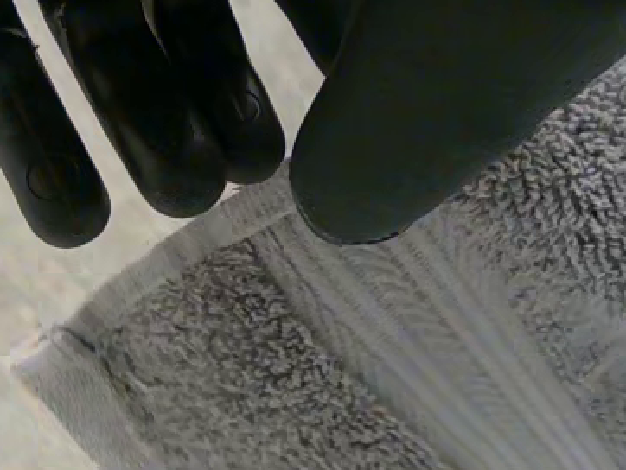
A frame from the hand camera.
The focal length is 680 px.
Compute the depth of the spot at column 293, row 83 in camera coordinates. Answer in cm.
Estimated at 75.2 cm.
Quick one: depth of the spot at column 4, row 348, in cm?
It's about 64.6 cm away.
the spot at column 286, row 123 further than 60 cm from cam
yes
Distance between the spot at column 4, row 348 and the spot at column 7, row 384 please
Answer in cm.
Looks like 3.6 cm.
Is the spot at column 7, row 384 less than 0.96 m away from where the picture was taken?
yes
